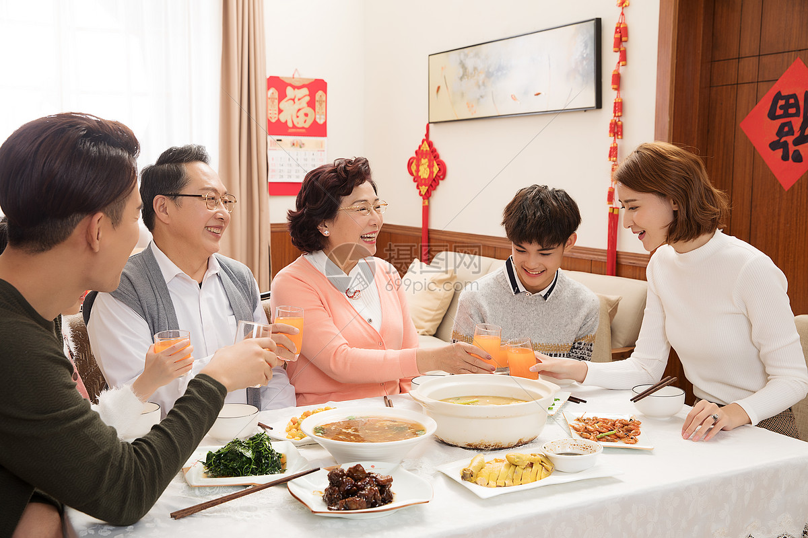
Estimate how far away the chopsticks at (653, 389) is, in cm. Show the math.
Edge pixels: (629, 400), (676, 377)
Actual size ≈ 12.7 cm
Size in the image = √((676 - 629)² + (400 - 377)²) = 52 px
Focal length ≈ 640 px
Depth = focal length × actual size / size in the image = 640 × 12.7 / 52 = 156.3 cm
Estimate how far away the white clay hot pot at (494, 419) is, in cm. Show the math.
Edge pixels: (411, 390), (558, 390)
Actual size ≈ 30.3 cm
Size in the image = 558 - 411 = 147 px
Depth = focal length × actual size / size in the image = 640 × 30.3 / 147 = 131.9 cm
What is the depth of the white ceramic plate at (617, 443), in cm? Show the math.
Edge pixels: (563, 412), (653, 448)
Actual size ≈ 21.5 cm
Size in the image = √((653 - 563)² + (448 - 412)²) = 97 px
Depth = focal length × actual size / size in the image = 640 × 21.5 / 97 = 141.9 cm
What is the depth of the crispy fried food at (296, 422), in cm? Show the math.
Edge pixels: (326, 406), (294, 439)
Actual size ≈ 10.3 cm
Size in the image = √((326 - 294)² + (439 - 406)²) = 46 px
Depth = focal length × actual size / size in the image = 640 × 10.3 / 46 = 143.3 cm
